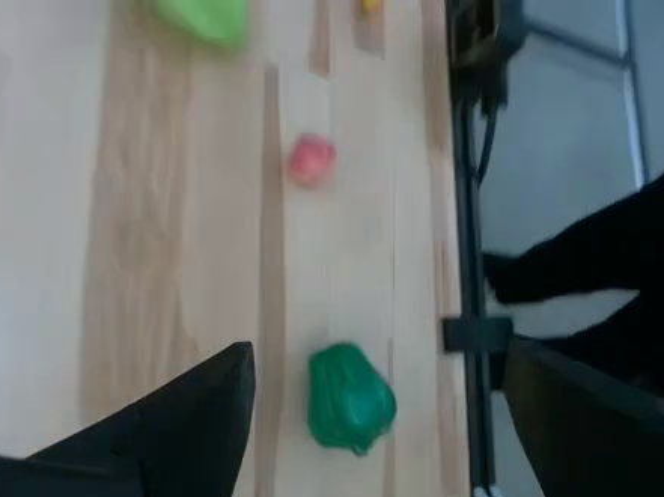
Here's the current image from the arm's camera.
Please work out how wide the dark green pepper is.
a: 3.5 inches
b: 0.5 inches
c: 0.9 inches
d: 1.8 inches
d
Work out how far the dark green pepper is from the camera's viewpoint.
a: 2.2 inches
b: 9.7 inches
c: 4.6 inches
b
